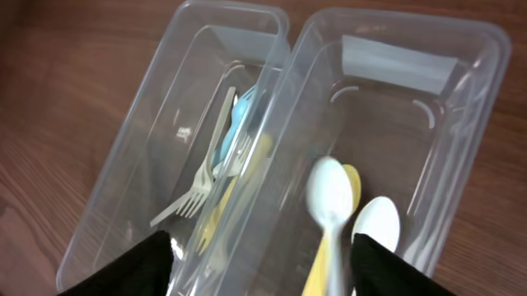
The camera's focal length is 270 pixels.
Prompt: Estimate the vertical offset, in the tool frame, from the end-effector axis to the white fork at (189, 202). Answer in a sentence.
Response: Go 0.116 m down.

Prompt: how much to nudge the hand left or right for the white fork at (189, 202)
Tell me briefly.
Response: 0.084 m left.

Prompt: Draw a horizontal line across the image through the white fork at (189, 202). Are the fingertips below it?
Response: Yes.

